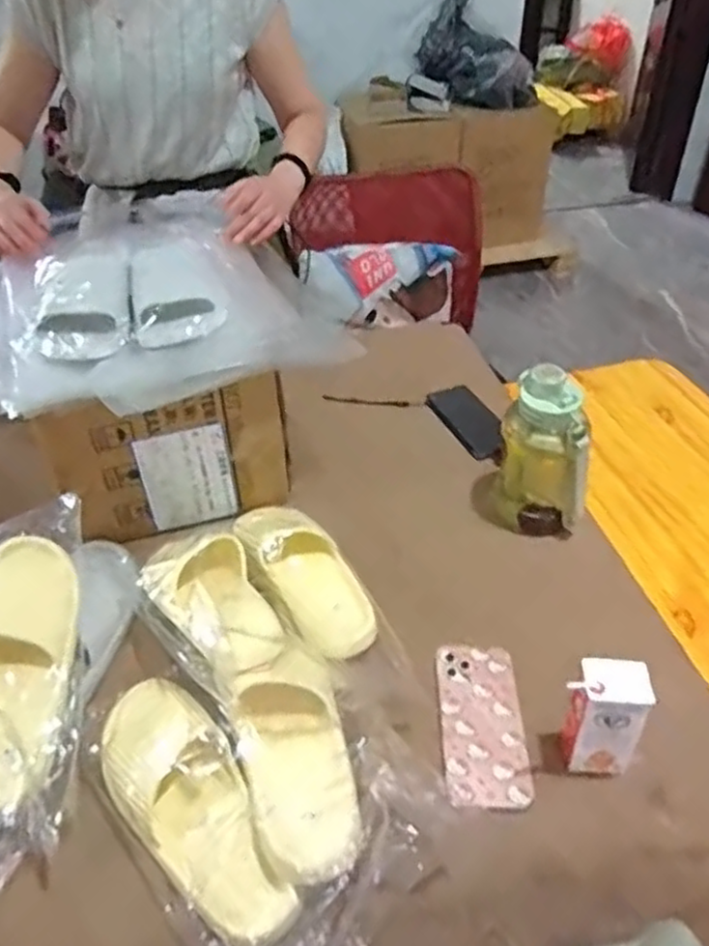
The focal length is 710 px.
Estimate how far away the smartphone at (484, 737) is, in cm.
71.9
